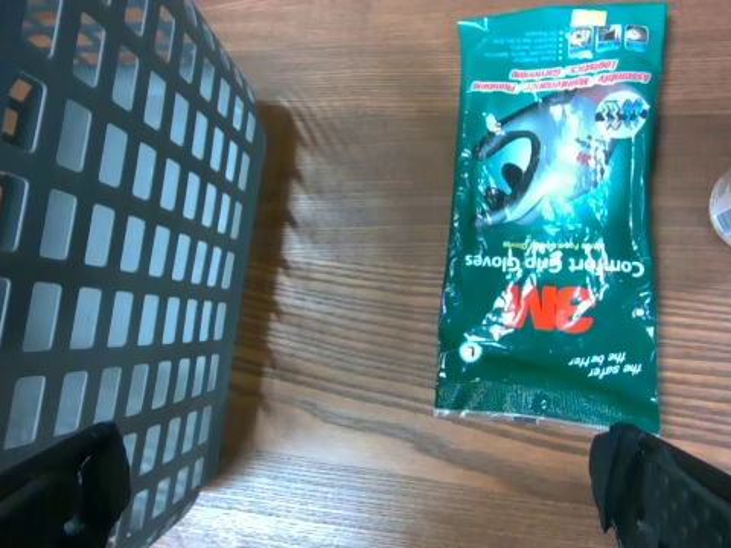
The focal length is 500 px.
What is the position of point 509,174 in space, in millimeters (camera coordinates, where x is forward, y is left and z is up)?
(348, -101, 70)

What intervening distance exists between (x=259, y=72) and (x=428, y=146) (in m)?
0.17

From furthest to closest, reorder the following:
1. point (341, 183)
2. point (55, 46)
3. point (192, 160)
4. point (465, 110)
point (341, 183) > point (465, 110) > point (192, 160) > point (55, 46)

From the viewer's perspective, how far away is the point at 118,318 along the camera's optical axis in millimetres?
234

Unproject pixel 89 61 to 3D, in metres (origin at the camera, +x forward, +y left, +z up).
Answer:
(0.199, 0.112, 0.086)

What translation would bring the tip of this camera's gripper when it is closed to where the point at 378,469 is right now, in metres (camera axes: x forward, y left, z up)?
(0.267, -0.010, -0.110)

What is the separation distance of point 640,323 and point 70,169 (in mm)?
324

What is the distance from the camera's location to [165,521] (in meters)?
0.30

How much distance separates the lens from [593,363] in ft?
1.05

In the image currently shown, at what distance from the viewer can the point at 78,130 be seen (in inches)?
7.74

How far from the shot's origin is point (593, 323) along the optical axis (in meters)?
0.32

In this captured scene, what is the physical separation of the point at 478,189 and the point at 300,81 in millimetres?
181

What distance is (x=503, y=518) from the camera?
337 millimetres

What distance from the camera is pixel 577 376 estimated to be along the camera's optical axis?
322 millimetres

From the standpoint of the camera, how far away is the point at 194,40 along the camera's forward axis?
278mm

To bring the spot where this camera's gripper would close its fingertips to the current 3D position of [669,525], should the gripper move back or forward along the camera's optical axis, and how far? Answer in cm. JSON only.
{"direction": "back", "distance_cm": 1.9}

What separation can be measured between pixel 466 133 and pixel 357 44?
0.420 feet

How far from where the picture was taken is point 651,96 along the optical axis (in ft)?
1.06

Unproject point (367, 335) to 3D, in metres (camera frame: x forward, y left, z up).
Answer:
(0.376, -0.002, -0.047)

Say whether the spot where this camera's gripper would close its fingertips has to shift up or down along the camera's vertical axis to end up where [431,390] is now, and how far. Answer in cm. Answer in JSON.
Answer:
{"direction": "down", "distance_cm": 5.1}

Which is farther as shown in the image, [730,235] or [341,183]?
[341,183]

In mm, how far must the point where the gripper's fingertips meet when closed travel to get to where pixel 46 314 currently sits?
156

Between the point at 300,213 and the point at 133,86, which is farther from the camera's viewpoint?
the point at 300,213

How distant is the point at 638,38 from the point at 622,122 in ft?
0.20

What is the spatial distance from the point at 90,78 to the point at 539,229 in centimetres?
27.3

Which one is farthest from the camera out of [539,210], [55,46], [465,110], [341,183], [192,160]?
[341,183]

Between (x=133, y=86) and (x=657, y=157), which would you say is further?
(x=657, y=157)
